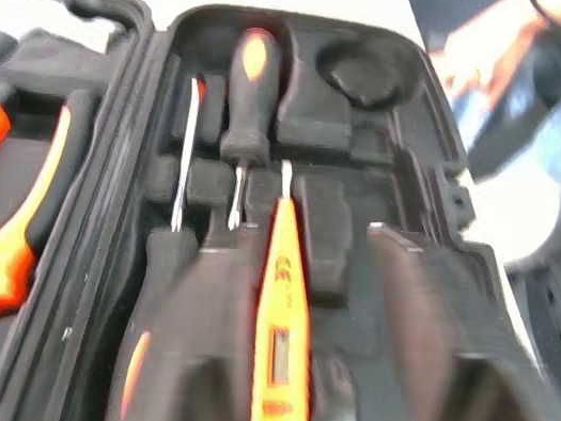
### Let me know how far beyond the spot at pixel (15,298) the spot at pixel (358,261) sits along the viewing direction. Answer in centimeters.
4.4 cm

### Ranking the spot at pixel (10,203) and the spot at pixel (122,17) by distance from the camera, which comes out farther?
the spot at pixel (122,17)

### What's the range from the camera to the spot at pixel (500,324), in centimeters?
8.9 cm

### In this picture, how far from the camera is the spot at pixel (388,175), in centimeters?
20.5 cm

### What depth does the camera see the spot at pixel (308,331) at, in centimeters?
14.3 cm

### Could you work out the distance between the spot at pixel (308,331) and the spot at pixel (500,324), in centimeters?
6.7 cm

